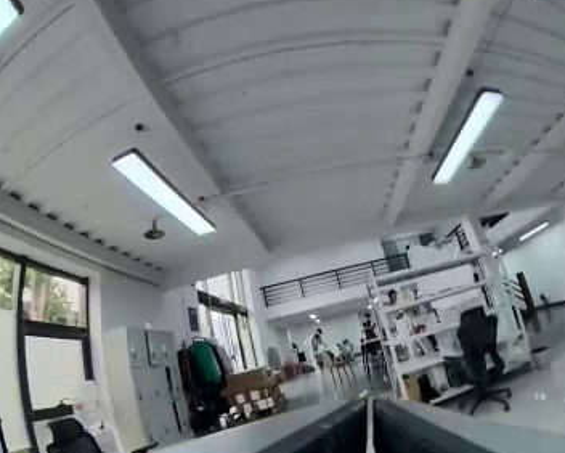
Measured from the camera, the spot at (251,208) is 2.990 metres away.
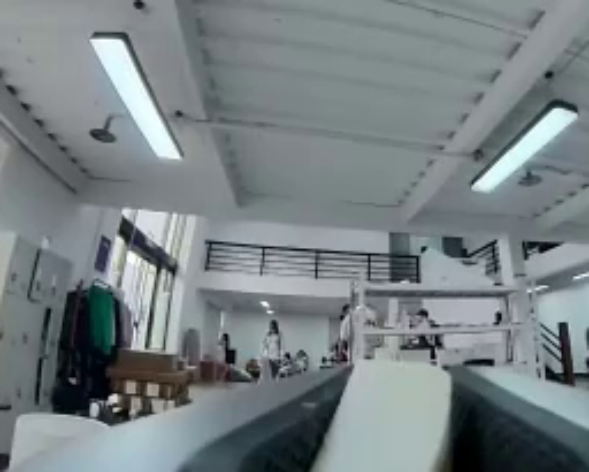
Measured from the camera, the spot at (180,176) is 3.736 metres away.
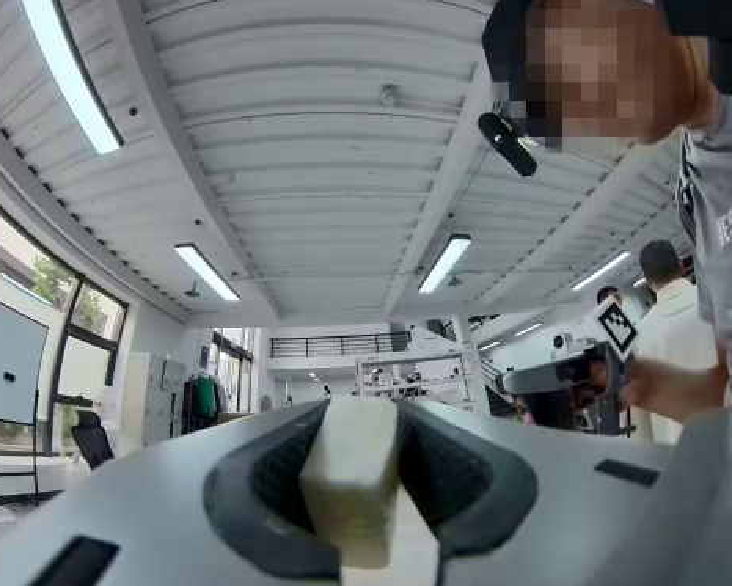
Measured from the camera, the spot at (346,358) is 5.372 metres away.
